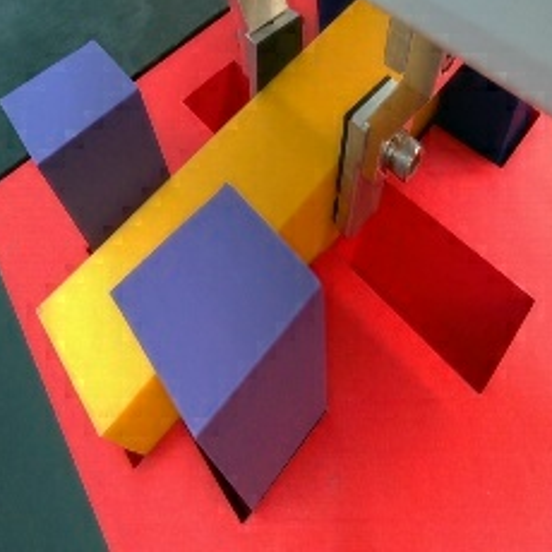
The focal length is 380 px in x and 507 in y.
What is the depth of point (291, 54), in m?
0.14
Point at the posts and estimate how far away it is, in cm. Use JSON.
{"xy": [229, 322], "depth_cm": 6.9}
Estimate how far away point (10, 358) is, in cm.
19.6
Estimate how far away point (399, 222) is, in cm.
15.8
